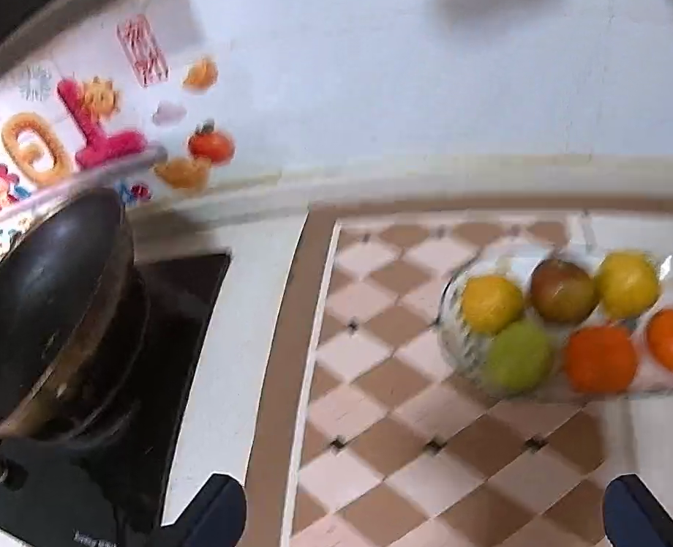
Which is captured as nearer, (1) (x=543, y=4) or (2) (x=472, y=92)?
(1) (x=543, y=4)

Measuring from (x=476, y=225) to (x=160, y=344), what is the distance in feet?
1.269

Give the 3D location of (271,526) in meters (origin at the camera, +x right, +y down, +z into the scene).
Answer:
(-0.063, 0.208, 0.332)

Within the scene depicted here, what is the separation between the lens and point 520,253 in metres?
0.411

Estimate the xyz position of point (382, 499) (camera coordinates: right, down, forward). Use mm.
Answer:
(33, 180, 324)

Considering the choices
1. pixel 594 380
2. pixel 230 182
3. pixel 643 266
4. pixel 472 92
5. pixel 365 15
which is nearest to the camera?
pixel 594 380

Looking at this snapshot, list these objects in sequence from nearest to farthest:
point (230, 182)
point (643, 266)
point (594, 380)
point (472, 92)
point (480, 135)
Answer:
point (594, 380)
point (643, 266)
point (472, 92)
point (480, 135)
point (230, 182)

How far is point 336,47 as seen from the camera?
1.347 feet

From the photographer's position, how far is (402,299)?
44.5 centimetres

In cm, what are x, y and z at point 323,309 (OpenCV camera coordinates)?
(-1.3, 3.7, 46.3)

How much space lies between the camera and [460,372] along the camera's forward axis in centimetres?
34.9

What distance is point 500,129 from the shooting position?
45.3cm

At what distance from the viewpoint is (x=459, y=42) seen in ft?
1.259

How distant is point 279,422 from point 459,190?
0.330 metres

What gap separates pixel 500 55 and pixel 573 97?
9.2 centimetres

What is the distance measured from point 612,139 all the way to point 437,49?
8.78 inches

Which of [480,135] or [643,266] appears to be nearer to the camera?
[643,266]

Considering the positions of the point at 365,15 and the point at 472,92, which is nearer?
the point at 365,15

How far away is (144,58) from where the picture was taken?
432 millimetres

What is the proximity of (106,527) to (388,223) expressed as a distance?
46.0 centimetres

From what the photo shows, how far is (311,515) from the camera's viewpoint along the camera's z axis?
0.331 metres

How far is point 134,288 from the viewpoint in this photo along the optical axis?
1.482 feet

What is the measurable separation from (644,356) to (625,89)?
0.919 ft
